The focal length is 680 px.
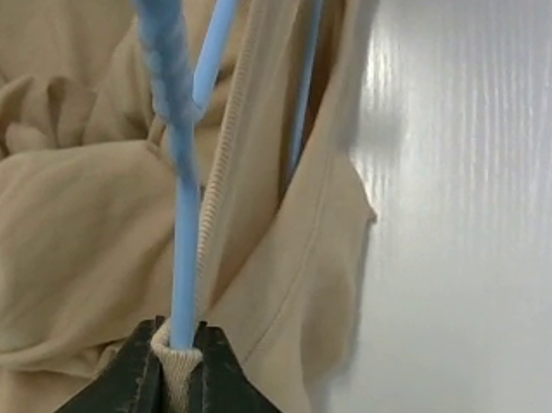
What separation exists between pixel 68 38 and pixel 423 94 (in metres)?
0.17

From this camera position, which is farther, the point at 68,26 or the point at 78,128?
the point at 68,26

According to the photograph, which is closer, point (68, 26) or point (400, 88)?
point (400, 88)

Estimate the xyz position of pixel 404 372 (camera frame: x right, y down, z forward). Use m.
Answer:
(0.055, 0.073, 0.297)

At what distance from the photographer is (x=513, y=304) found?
29.5 centimetres

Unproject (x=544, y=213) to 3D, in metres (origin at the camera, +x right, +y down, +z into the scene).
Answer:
(0.113, 0.004, 0.298)

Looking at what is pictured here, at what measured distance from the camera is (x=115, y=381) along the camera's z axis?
10.5 cm

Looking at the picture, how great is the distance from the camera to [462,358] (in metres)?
0.29

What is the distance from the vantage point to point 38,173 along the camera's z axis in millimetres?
246

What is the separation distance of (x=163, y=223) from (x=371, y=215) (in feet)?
0.31

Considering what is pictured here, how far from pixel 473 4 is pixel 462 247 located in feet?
0.35

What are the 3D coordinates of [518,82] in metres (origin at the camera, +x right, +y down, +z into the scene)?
(0.104, -0.053, 0.307)

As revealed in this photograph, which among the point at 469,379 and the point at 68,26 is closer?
the point at 469,379

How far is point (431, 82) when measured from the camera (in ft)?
1.02

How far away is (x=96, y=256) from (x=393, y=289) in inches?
5.14

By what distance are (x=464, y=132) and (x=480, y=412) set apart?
121 mm

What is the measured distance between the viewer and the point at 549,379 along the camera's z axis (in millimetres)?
289

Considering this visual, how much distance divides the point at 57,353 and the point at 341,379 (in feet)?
0.41

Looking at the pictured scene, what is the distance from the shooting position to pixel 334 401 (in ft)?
0.98

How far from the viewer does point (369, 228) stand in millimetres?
307

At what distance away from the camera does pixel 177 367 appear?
0.11 meters
